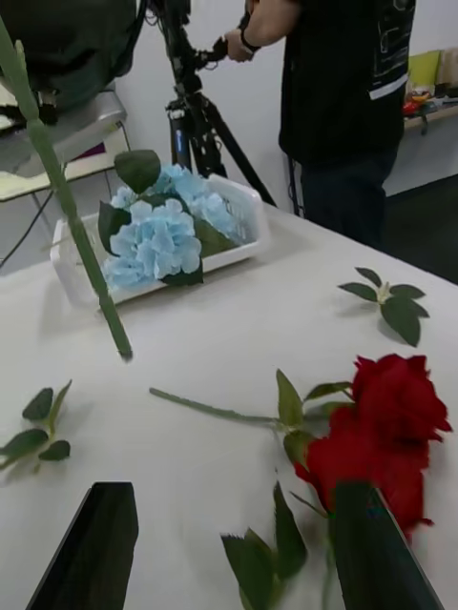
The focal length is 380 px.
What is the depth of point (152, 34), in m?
1.88
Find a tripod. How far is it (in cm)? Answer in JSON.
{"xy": [193, 121], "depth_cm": 103.4}
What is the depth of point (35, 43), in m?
0.18
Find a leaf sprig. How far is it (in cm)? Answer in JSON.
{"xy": [400, 308], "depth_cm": 46.9}
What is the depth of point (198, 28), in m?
1.97
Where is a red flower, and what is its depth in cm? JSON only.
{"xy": [393, 398], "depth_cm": 28.5}
